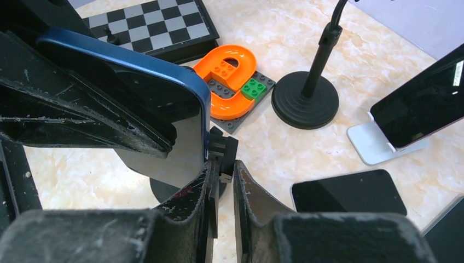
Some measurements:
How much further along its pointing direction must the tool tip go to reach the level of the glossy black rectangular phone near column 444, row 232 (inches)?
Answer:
~0.7 inches
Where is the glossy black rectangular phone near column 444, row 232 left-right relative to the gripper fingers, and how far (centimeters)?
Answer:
28.1 centimeters to the right
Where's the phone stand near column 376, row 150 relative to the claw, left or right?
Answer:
Right
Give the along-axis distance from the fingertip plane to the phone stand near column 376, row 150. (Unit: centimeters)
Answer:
~13.1 centimeters
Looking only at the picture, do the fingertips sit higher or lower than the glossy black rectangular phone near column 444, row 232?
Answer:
Higher
